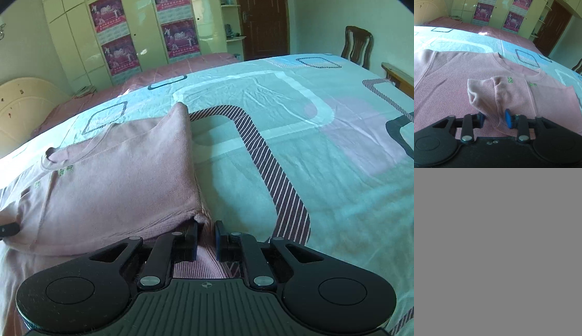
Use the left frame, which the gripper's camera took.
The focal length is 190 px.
What's the depth of the bedsheet seen at (297, 160) in this frame?
approx. 19.2 cm
Which one's nearer, point (216, 128) or point (233, 61)?
point (216, 128)
Point (253, 175) is how far from the camera?
approx. 19.1 cm
Which lies at a shorter distance from the camera: point (102, 133) or point (63, 78)?
point (102, 133)
How much farther off is point (140, 44) than point (243, 160)?
approx. 156.0 cm
